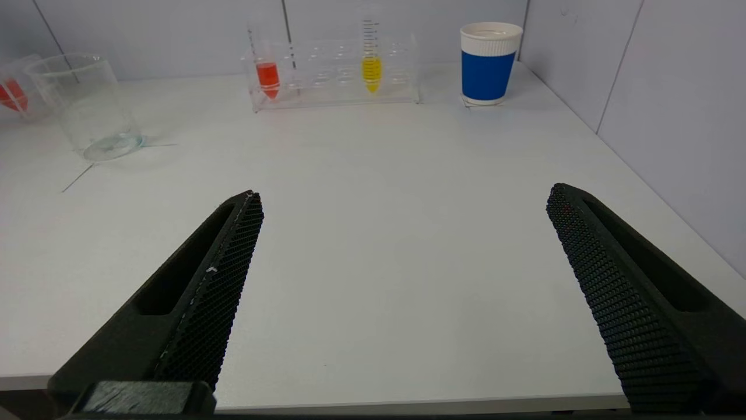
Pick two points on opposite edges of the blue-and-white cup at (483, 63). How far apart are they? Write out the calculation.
Real span ≈ 6.4 cm
Edge pixels: (461, 63), (512, 63)
Apparent span = 512 - 461 = 51 px
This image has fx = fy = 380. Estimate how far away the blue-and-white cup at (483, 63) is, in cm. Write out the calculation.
Depth = focal length * real span / apparent span = 380 * 6.4 / 51 = 47.7 cm
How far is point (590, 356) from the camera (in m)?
0.230
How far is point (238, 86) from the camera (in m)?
0.628
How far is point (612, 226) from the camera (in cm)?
9.9
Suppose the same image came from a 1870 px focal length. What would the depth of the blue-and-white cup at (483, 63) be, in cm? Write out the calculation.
Depth = focal length * real span / apparent span = 1870 * 6.4 / 51 = 234.7 cm
